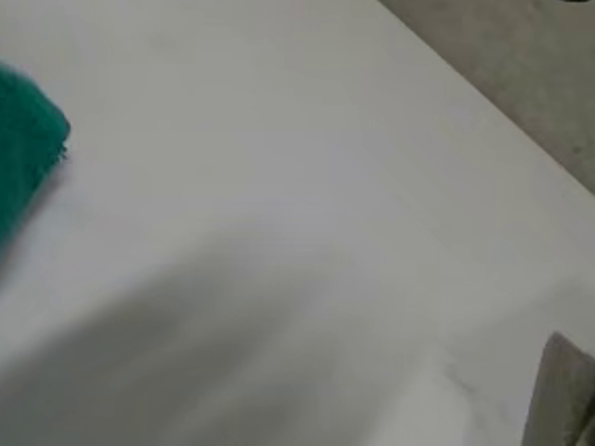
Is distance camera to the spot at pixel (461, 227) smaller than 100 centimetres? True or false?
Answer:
true
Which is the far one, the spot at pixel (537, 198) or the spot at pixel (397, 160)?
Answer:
the spot at pixel (537, 198)
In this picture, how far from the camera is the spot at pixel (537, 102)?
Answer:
approx. 68.5 centimetres
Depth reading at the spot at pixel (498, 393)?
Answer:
approx. 36.1 centimetres
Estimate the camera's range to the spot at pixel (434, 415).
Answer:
approx. 32.4 centimetres
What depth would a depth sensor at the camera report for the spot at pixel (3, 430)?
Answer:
approx. 21.4 centimetres
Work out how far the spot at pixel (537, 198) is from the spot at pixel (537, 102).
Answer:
approx. 13.0 centimetres
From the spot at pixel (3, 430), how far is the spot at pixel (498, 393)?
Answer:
approx. 22.3 centimetres
